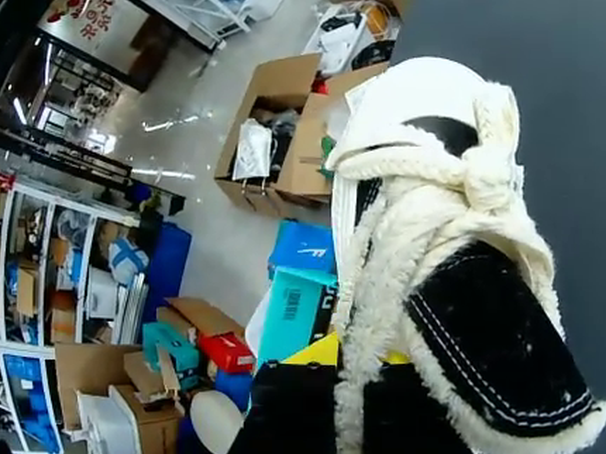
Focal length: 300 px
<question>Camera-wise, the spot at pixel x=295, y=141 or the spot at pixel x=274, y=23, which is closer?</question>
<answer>The spot at pixel x=295, y=141 is the nearer one.</answer>
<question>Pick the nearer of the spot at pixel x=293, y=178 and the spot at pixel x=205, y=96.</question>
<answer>Pretty sure it's the spot at pixel x=293, y=178.</answer>
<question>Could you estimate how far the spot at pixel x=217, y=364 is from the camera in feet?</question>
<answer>Somewhere near 4.2 feet.</answer>
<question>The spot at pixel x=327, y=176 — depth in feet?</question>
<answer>3.4 feet or so.</answer>
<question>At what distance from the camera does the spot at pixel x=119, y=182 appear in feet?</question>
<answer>Looks like 6.8 feet.</answer>
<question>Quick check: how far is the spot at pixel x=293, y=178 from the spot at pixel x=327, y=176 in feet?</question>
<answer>My estimate is 0.5 feet.</answer>
